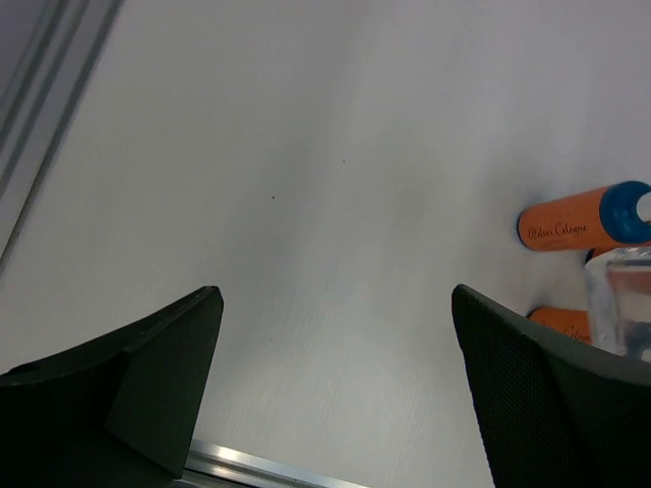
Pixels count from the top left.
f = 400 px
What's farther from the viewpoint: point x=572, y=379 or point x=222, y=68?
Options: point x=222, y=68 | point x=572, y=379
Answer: point x=222, y=68
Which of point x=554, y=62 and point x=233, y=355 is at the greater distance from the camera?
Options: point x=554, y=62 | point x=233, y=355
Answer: point x=554, y=62
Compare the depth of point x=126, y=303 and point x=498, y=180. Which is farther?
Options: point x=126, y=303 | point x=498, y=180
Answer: point x=498, y=180
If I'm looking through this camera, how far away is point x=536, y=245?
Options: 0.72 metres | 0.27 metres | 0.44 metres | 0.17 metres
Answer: 0.44 metres
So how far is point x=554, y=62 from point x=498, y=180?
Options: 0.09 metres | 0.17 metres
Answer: 0.17 metres
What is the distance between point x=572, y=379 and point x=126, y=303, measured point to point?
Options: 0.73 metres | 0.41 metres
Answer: 0.41 metres
